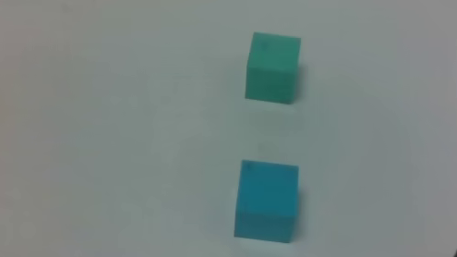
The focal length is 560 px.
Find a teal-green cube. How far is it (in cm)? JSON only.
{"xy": [273, 58], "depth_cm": 47.0}
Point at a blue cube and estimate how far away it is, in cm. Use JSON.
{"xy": [268, 189], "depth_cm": 38.9}
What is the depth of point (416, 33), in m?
0.56
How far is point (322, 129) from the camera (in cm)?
47.6
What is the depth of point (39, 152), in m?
0.45
